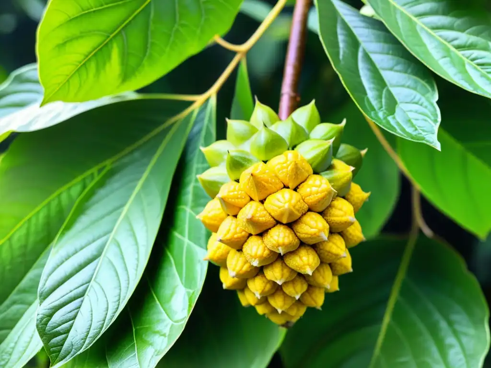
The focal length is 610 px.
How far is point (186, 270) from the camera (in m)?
0.22
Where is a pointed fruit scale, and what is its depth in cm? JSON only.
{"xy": [290, 168], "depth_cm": 19.5}
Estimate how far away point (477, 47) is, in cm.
21.1
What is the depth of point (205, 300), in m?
0.26
